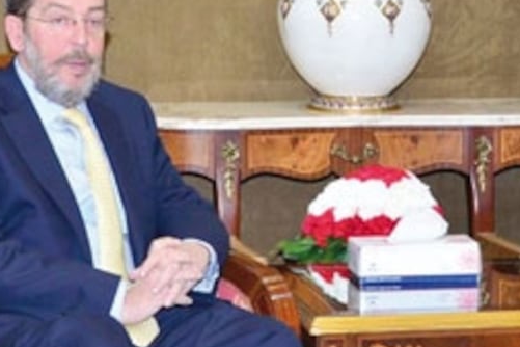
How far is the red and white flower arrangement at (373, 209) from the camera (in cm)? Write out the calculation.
Edges: (275, 255), (442, 209)
Real span ~ 36.5 cm
Span in the image = sqrt((442 - 275)**2 + (255 - 209)**2) = 173 px
Focal length ~ 2320 px
Distance from the camera = focal length * real span / span in the image = 2320 * 36.5 / 173 = 489.5 cm
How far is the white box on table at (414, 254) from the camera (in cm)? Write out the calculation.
Edges: (346, 259), (481, 255)
Real span ~ 26.9 cm
Span in the image = sqrt((481 - 346)**2 + (259 - 255)**2) = 135 px
Distance from the camera = focal length * real span / span in the image = 2320 * 26.9 / 135 = 462.3 cm
